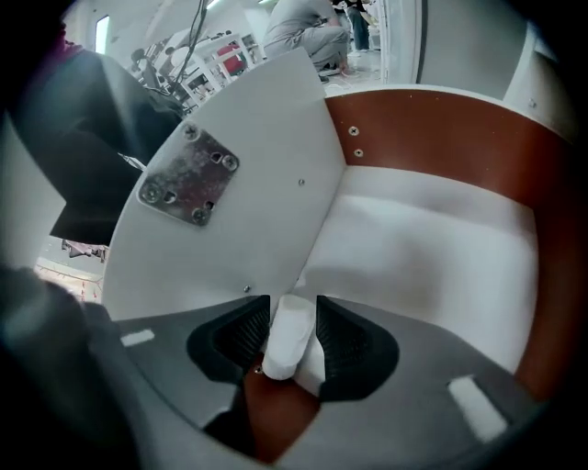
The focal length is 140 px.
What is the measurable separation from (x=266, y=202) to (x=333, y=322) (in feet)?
0.324

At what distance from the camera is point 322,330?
0.277 feet

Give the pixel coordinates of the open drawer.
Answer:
(442, 138)

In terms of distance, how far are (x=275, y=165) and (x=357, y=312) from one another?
0.120 metres

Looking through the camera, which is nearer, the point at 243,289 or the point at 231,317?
the point at 231,317

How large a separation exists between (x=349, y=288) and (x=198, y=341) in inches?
5.64

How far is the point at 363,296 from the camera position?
0.132 metres

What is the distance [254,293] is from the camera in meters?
0.122

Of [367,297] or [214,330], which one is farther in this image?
[367,297]

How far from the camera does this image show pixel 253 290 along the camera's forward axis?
120mm

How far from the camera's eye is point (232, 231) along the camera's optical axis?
0.312ft

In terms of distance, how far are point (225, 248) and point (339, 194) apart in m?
0.159

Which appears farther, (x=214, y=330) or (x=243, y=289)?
(x=243, y=289)

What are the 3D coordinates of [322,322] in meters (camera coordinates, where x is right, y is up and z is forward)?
(0.019, -0.064, 0.087)

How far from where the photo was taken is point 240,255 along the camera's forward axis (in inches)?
4.09

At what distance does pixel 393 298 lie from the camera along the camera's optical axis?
118mm

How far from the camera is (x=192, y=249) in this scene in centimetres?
7.6

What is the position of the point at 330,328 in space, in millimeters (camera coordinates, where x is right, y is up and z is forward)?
(22, -61, 77)
